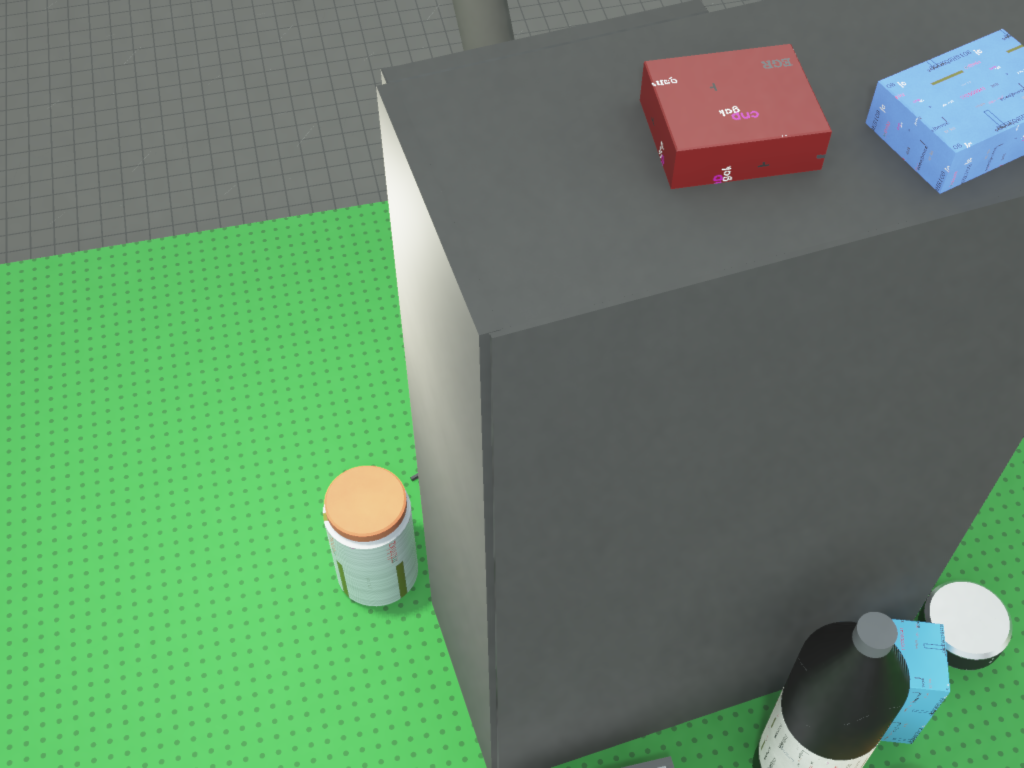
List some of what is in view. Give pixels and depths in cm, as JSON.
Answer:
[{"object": "bottle", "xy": [837, 697], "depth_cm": 97.9}, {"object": "jar", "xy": [371, 535], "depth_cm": 117.9}]

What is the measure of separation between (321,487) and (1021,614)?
0.737 metres

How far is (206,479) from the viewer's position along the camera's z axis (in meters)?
1.383

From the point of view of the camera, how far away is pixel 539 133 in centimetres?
72.1

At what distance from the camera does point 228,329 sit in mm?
1503

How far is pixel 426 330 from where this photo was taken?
2.659 feet

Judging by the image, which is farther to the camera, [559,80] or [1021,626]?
[1021,626]

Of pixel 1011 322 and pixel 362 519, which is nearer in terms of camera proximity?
pixel 1011 322

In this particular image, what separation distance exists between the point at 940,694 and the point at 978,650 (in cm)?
14.0

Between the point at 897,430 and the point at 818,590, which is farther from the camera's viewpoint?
the point at 818,590

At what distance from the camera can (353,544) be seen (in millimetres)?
1191

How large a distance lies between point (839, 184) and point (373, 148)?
87.39 inches

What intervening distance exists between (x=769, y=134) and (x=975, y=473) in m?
0.422

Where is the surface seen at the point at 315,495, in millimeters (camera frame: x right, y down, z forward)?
(-211, 120, 1372)

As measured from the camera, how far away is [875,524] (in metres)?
0.992

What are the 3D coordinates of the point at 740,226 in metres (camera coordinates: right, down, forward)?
(0.122, -0.084, 0.680)

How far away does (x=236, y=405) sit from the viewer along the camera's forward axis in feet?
4.724

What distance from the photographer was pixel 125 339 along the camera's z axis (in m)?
1.494
